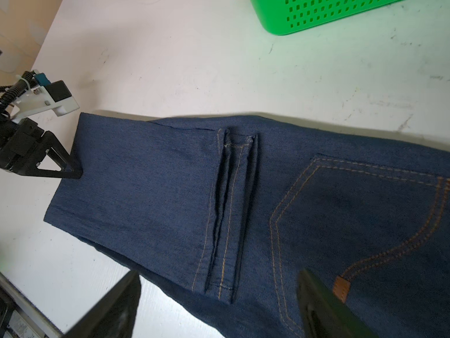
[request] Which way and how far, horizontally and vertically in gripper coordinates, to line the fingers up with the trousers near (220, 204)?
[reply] 0.2 in right, 1.7 in down
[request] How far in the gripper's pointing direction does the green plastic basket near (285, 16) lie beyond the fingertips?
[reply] 8.3 in
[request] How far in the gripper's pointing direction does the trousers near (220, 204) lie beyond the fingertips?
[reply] 4.6 in
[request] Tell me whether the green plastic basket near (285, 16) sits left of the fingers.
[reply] nope
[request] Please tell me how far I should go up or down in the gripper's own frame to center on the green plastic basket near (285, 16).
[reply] 5.2 in up
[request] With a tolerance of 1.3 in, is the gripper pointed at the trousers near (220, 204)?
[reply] nope
